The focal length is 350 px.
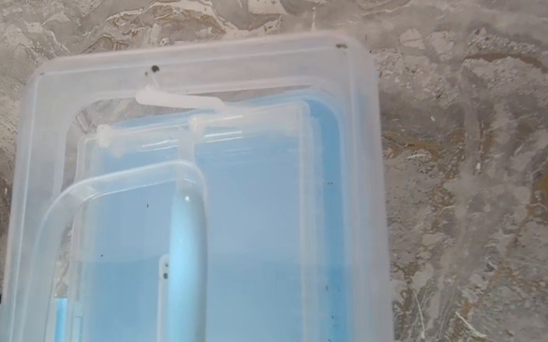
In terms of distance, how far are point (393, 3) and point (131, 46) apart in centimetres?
21.2

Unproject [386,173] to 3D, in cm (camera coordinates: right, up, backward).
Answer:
(6.7, -0.3, -25.5)

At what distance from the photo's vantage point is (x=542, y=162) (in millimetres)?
249

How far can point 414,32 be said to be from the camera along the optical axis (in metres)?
0.28

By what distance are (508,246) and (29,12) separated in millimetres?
468

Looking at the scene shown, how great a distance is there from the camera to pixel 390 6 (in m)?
0.29

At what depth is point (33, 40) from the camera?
0.34m

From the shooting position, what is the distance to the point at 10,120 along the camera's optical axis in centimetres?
31.9

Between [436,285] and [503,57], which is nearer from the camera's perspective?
[436,285]

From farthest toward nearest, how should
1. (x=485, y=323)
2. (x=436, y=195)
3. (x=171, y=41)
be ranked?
(x=171, y=41), (x=436, y=195), (x=485, y=323)

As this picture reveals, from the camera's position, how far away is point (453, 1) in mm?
284

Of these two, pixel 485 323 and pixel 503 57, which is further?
pixel 503 57

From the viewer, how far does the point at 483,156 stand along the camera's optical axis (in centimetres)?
25.3

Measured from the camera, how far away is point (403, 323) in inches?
8.98

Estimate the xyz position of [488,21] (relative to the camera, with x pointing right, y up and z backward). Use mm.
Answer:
(124, 84, -276)

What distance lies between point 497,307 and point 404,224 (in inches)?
2.40

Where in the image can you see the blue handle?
(185, 291)

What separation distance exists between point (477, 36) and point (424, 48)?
27 millimetres
